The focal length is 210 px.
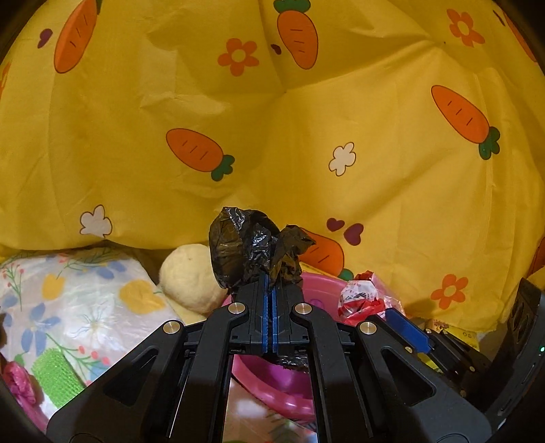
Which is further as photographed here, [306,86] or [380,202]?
[306,86]

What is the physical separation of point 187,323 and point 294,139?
443mm

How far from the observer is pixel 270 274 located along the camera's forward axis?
0.343ft

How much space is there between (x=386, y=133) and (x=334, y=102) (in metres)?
0.128

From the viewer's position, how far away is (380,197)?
1.136 ft

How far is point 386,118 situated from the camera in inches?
12.19

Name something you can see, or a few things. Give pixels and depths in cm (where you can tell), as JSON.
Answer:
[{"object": "pink basin", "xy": [273, 385]}, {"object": "red bag", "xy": [361, 300], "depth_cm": 17.0}, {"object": "floral sheet", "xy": [85, 300]}, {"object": "cream plush ball", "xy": [191, 276], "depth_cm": 33.9}, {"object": "crumpled black plastic bag", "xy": [238, 245], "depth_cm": 11.4}]

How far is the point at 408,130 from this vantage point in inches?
11.32

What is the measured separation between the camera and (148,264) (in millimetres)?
379

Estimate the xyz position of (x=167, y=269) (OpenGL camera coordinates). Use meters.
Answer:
(-0.191, -0.097, -0.348)

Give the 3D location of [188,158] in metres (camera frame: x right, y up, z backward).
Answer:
(-0.170, 0.123, -0.402)

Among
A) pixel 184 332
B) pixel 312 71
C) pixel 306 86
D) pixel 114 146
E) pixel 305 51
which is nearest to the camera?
pixel 184 332

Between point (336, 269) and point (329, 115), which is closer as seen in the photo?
point (329, 115)

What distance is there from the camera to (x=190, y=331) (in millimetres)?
71

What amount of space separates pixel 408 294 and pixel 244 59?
0.577 metres

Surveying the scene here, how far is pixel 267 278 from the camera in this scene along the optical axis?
106 mm

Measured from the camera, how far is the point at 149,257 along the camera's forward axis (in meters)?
0.386

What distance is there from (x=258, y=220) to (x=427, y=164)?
339 mm
